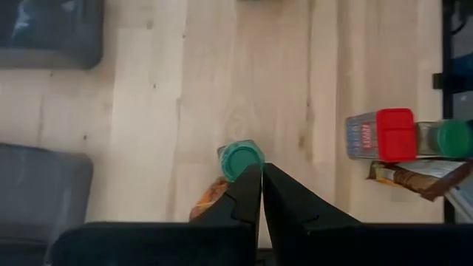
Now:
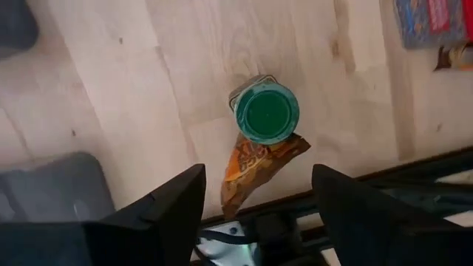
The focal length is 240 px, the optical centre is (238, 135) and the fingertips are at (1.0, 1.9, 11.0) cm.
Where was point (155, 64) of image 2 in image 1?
[172, 110]
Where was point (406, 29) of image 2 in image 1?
[349, 143]
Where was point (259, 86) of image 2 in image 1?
[243, 142]
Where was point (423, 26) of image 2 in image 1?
[358, 144]
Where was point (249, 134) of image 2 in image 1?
[227, 172]
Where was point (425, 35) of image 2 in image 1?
[359, 151]
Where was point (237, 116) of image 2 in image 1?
[221, 159]
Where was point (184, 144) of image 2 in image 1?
[169, 175]
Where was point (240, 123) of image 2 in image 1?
[222, 164]
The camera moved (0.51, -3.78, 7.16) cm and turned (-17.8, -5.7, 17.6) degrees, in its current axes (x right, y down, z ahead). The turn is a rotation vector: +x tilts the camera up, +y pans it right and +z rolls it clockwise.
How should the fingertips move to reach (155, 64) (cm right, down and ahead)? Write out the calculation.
Same point in image 1: (172, 110)
Lens distortion: small
Without the rotation = (172, 110) rotated by (17.8, 5.7, -17.6) degrees = (177, 52)
Parallax in x = 177 - 155 = 22 px
Pixels from centre = 177 - 238 = -61 px
Depth = (focal length * move right - pixels from centre * move ahead) / parallax = (240 * 0.51 - (-61) * 7.16) / 22 = (122.4 - (-436.76)) / 22 = 559.16 / 22 = 25.4 cm
Right of the camera = (x - centre x) * depth / focal length = (155 - 238) * 25.4 / 240 = -8.8 cm
Down from the camera = (y - centre y) * depth / focal length = (64 - 135) * 25.4 / 240 = -7.5 cm
From the fingertips = (right, down, depth) - fingertips = (-8.8, -7.5, 25.4) - (1.0, 1.9, 11.0) = (-9.8, -9.4, 14.4) cm
Between the fingers? no
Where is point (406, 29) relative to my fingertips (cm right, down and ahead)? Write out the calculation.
Same point in image 1: (349, 143)
Lens distortion: small
Without the rotation = (349, 143) rotated by (17.8, 5.7, -17.6) degrees = (372, 23)
Parallax in x = 372 - 406 = -34 px
Pixels from centre = 372 - 238 = 134 px
Depth = (focal length * move right - pixels from centre * move ahead) / parallax = (240 * 0.51 - 134 * 7.16) / (-34) = (122.4 - 959.44) / (-34) = -837.04 / (-34) = 24.6 cm
Right of the camera: about 17.5 cm
Down from the camera: about -11.1 cm
From the fingertips = (right, down, depth) - fingertips = (17.5, -11.1, 24.6) - (1.0, 1.9, 11.0) = (16.5, -13.0, 13.6) cm
Between the fingers? no
